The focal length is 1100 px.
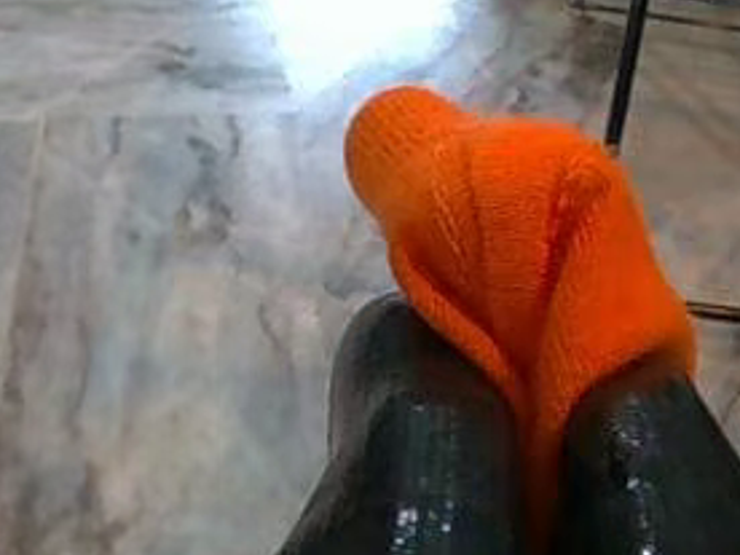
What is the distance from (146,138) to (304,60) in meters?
0.26

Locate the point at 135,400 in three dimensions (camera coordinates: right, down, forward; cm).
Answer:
(-21.5, 11.4, 100.9)

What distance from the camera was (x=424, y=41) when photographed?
59.27 inches

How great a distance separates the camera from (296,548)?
66mm

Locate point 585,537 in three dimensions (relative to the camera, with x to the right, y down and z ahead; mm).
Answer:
(13, 16, 64)

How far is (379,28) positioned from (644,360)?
148.2 centimetres

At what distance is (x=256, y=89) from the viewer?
137.6 cm

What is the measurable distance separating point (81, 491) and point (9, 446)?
0.08 meters

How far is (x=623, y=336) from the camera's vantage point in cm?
7.4

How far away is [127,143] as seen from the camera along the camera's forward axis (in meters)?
1.27

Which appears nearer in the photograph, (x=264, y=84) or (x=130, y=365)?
(x=130, y=365)

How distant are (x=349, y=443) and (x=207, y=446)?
933 millimetres

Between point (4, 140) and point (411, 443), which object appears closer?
point (411, 443)

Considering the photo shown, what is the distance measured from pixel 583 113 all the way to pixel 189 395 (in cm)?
68.8

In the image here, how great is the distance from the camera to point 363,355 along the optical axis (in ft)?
0.26

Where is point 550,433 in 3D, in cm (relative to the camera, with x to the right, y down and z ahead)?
(1.2, 1.0, 7.2)

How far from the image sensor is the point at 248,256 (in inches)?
45.72

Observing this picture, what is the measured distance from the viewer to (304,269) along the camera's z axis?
1157 mm

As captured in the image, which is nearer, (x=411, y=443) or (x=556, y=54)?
(x=411, y=443)

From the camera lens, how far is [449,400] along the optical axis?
0.228 ft

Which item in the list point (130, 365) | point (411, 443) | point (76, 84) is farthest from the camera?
point (76, 84)

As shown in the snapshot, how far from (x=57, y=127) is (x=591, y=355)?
50.24 inches

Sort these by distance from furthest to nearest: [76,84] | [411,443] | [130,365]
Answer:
[76,84], [130,365], [411,443]
